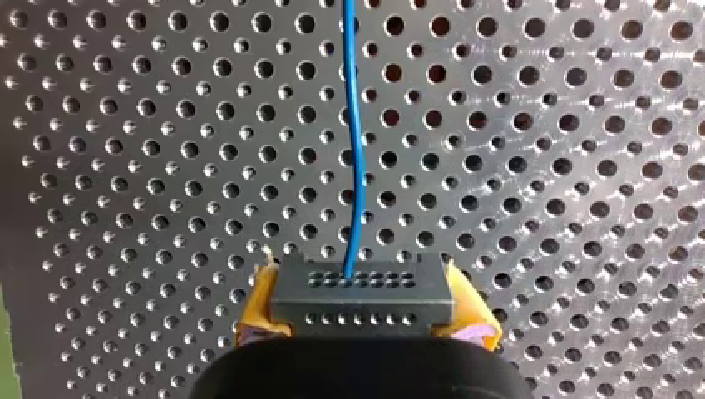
* **the spot at x=311, y=168 / the dark grey rectangular connector located at x=363, y=288 distance:** 0.14 meters
* **the dark grey rectangular connector located at x=363, y=288 observed depth:** 0.11 meters
* **the spot at x=14, y=157 depth from viewpoint:** 0.27 meters
* **the spot at x=14, y=157–the spot at x=453, y=98 distance:** 0.23 meters
* **measured depth of the spot at x=416, y=187:** 0.25 meters
* **range to the spot at x=311, y=168:** 0.25 meters
* **the spot at x=531, y=281 depth (from camera):** 0.25 meters
* **the spot at x=453, y=98 depth (from camera):** 0.24 meters
